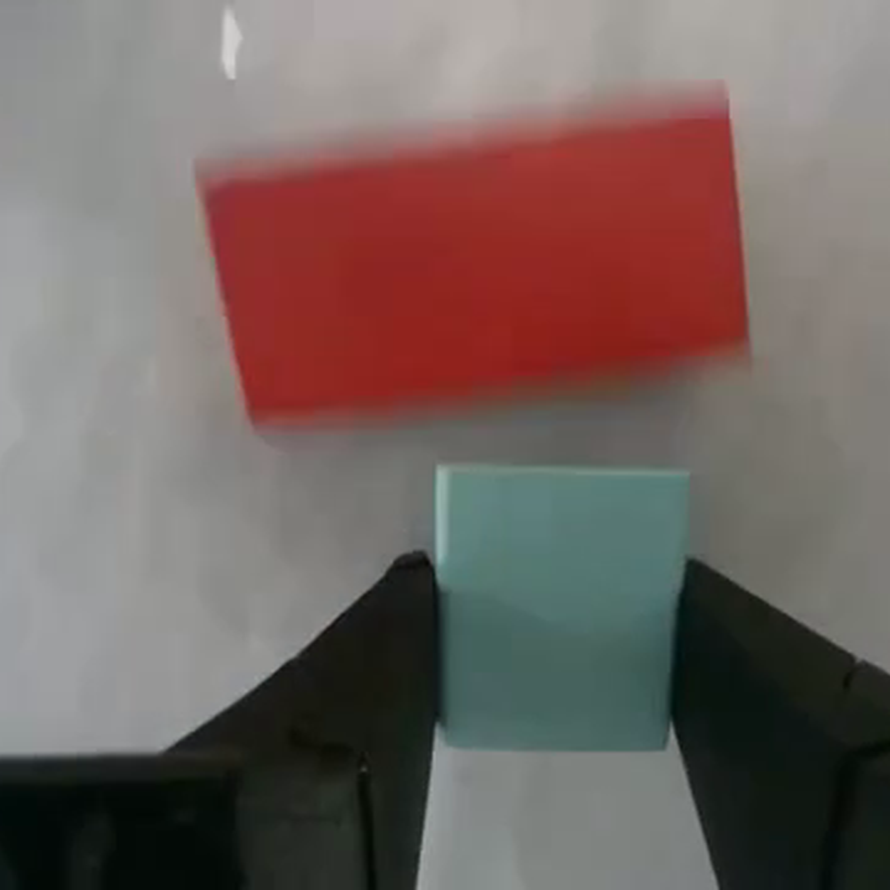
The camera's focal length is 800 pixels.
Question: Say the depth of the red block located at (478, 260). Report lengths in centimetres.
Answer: 9.1cm

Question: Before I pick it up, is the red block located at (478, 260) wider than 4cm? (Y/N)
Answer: N

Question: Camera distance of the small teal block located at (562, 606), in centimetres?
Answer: 9.7cm

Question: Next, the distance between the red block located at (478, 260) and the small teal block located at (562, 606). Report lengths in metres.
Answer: 0.042m

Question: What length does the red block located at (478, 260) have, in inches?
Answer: 2.4in

